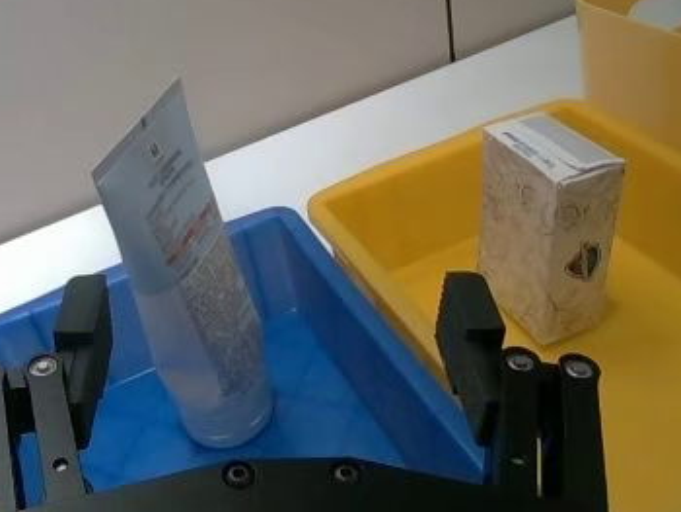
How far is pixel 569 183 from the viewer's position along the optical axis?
0.350m

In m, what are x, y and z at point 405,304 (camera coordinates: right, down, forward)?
(0.028, 0.021, 0.351)

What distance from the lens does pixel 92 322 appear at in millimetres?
162

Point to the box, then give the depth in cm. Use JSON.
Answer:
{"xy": [551, 226], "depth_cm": 36.4}

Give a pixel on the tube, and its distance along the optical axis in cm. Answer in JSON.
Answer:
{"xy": [185, 269], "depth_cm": 30.5}

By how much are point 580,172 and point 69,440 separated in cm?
27.2

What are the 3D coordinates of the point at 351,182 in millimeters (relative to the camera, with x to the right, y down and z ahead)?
(5, -41, 427)

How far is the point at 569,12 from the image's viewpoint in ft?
2.438

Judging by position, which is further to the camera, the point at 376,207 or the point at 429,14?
the point at 429,14

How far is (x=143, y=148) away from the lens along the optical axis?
25.4cm

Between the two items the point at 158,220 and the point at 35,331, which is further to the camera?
the point at 35,331

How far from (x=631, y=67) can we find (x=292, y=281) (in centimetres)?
22.8

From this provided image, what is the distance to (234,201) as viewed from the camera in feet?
1.757

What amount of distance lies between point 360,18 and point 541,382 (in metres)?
0.505

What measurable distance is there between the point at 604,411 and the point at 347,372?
121 mm

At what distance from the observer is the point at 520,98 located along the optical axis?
625 millimetres

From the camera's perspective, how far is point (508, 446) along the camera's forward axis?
147mm

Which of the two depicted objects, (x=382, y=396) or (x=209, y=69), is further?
(x=209, y=69)

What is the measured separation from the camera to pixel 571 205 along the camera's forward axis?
1.173 ft
